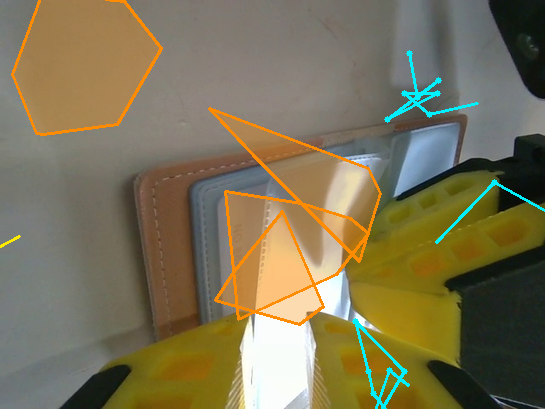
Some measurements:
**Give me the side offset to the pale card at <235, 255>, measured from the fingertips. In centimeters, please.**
left by 1.2 cm

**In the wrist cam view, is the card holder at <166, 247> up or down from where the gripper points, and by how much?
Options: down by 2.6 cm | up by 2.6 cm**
up by 2.6 cm

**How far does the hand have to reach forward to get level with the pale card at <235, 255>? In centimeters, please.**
0.9 cm

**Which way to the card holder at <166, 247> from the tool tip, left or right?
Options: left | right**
left

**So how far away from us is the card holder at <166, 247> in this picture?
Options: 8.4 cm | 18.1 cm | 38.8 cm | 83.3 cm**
8.4 cm

